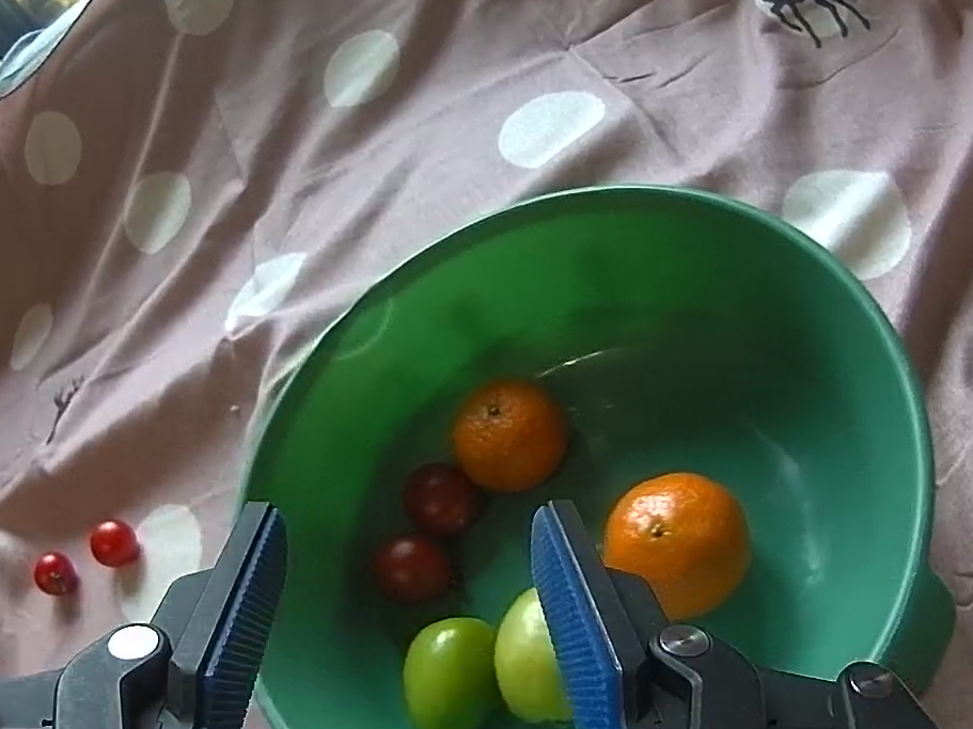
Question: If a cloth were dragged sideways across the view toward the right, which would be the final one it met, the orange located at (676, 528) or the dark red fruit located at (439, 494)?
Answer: The orange

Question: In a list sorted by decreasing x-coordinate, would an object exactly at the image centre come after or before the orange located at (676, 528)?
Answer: After

